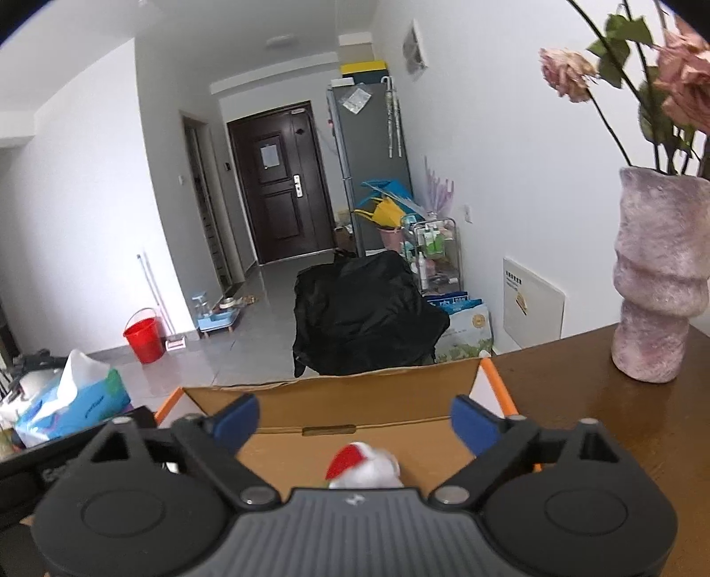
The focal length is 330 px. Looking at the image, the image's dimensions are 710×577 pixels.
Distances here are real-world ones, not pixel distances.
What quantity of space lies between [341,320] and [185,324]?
69.48 inches

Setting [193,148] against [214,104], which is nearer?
[193,148]

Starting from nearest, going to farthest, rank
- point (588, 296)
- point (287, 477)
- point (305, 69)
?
point (287, 477), point (588, 296), point (305, 69)

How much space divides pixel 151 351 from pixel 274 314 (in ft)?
3.642

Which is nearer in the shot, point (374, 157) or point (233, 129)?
point (374, 157)

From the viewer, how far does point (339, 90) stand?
7.283ft

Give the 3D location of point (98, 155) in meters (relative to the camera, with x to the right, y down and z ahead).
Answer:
(-2.079, -1.333, 1.785)

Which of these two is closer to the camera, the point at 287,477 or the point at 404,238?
the point at 287,477

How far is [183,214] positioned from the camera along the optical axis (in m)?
2.542

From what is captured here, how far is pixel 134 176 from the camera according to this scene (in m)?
1.931

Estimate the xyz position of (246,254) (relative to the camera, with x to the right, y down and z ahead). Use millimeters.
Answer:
(-1444, -874, 4114)

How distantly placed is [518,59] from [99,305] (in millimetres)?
3316

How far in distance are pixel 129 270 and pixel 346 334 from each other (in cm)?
207.7

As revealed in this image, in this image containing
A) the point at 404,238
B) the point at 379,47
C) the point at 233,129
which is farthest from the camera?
the point at 233,129

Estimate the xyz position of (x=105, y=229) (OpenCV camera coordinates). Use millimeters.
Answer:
(-2064, -747, 2051)

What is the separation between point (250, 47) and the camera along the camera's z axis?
251.4cm

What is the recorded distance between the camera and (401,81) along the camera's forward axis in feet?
6.522

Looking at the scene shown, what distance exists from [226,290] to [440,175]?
2.596 meters

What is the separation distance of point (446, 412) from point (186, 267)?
274.6cm

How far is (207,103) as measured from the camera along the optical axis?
10.343 feet

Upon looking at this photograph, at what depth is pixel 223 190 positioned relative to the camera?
137.54 inches

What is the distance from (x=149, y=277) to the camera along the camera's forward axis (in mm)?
2258

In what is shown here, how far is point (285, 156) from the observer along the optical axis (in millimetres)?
3933
